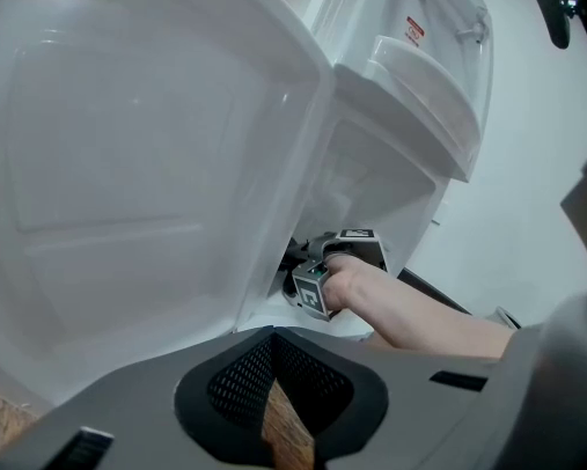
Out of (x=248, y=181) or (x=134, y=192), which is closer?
(x=134, y=192)

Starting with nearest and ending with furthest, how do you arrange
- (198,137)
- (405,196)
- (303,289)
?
1. (198,137)
2. (303,289)
3. (405,196)

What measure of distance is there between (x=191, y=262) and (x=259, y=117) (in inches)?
5.72

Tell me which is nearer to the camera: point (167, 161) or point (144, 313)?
point (167, 161)

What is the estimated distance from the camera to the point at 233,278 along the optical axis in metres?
0.193

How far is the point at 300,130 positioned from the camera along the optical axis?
0.462 feet

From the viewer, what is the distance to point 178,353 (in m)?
0.062

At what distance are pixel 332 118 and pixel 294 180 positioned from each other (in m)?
0.088

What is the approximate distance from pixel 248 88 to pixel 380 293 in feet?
0.784

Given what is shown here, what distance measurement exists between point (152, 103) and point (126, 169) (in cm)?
4.4

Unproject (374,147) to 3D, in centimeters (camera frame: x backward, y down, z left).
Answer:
(-22.3, -12.3, -11.5)

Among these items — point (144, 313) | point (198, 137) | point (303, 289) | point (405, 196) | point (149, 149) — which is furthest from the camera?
point (405, 196)

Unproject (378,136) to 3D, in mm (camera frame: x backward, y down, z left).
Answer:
(-195, -125, -108)

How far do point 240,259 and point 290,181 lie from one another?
0.099 m

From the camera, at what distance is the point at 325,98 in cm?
13.7

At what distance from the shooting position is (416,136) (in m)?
0.185

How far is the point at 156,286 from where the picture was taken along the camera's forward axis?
13.3 cm

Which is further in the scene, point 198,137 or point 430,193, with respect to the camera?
point 430,193

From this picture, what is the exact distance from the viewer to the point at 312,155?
6.54 inches

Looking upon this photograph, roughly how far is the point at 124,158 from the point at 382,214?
39.5 centimetres

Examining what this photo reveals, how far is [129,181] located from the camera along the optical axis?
8.4cm

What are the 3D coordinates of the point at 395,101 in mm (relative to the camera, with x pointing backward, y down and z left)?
(-140, -134, -104)

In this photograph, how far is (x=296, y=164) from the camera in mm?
156
